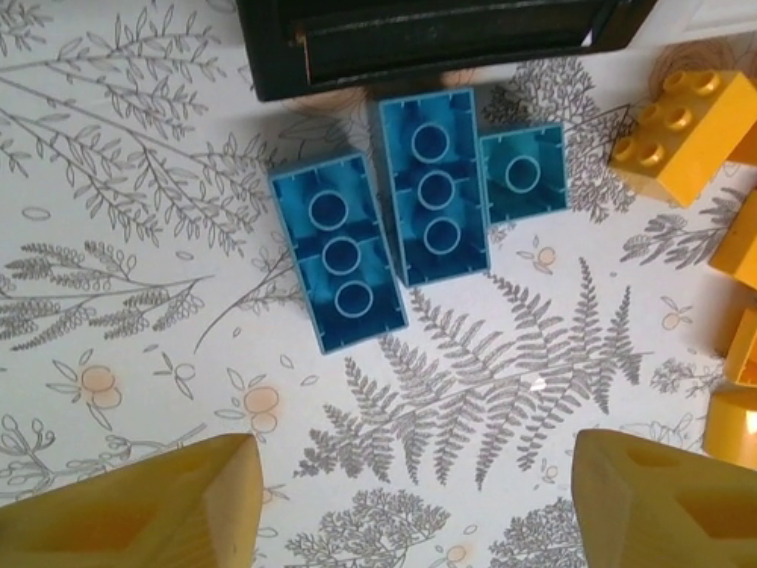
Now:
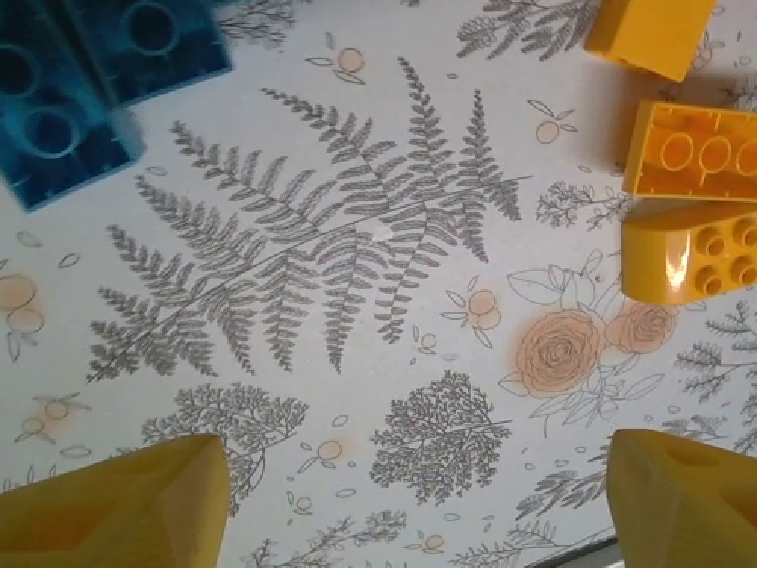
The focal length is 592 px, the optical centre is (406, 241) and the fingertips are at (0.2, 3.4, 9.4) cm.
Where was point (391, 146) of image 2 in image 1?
[559, 320]
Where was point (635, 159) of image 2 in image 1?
[738, 355]
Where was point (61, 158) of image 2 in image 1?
[356, 318]
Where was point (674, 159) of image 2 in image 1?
out of view
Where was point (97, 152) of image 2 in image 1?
[383, 317]
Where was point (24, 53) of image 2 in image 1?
[356, 244]
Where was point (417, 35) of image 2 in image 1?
[595, 243]
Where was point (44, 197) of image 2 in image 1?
[338, 345]
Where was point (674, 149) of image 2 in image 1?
out of view
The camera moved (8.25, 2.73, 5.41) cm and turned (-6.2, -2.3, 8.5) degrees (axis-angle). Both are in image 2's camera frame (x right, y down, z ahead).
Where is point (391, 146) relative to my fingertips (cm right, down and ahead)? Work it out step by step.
Match in image 1: (559, 320)
Lens distortion: small
Corrected for the turn = (559, 320) rotated by (6.2, 2.3, -8.5) degrees = (589, 231)
Parallax in x = 589 - 391 = 198 px
Pixels from centre = 589 - 406 = 183 px
Depth = (focal length · move right - pixels from centre · move ahead) / parallax = (592 · 8.25 - 183 · 5.41) / 198 = (4884 - 990.03) / 198 = 3893.97 / 198 = 19.7 cm
Right of the camera = (x - centre x) · depth / focal length = (391 - 406) · 19.7 / 592 = -0.5 cm
Down from the camera = (y - centre y) · depth / focal length = (146 - 241) · 19.7 / 592 = -3.2 cm
From the fingertips = (right, down, depth) - fingertips = (-0.5, -3.2, 19.7) - (0.2, 3.4, 9.4) = (-0.7, -6.6, 10.3) cm
Is that point where the fingertips would close? no
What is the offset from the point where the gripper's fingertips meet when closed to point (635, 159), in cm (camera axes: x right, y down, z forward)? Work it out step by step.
Match in image 1: (738, 355)
Lens distortion: small
Corrected for the turn = (738, 355) rotated by (6.2, 2.3, -8.5) degrees = (775, 239)
Parallax in x = 775 - 635 = 140 px
Pixels from centre = 775 - 406 = 369 px
Depth = (focal length · move right - pixels from centre · move ahead) / parallax = (592 · 8.25 - 369 · 5.41) / 140 = (4884 - 1996.29) / 140 = 2887.71 / 140 = 20.6 cm
Right of the camera = (x - centre x) · depth / focal length = (635 - 406) · 20.6 / 592 = 8.0 cm
Down from the camera = (y - centre y) · depth / focal length = (159 - 241) · 20.6 / 592 = -2.9 cm
From the fingertips = (right, down, depth) - fingertips = (8.0, -2.9, 20.6) - (0.2, 3.4, 9.4) = (7.8, -6.3, 11.2) cm
Is that point where the fingertips would close? no
